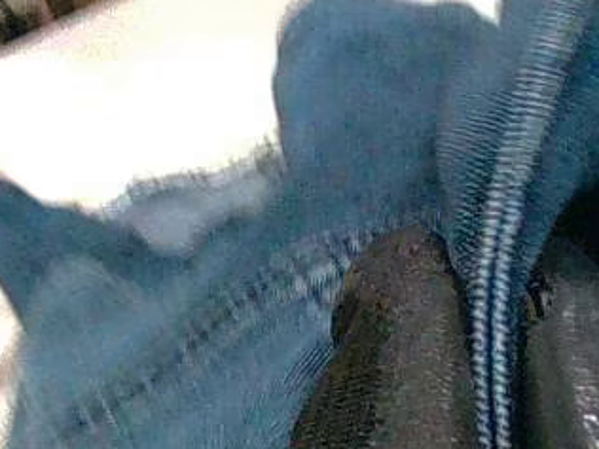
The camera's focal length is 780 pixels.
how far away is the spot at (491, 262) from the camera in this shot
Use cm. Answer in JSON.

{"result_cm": 7.2}

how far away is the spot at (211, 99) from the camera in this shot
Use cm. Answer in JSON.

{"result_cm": 43.2}

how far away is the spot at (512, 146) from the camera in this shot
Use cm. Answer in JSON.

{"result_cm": 7.8}

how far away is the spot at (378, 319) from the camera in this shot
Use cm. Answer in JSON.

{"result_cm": 7.0}

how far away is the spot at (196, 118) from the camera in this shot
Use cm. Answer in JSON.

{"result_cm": 41.9}

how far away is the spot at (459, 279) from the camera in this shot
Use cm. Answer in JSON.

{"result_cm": 7.5}

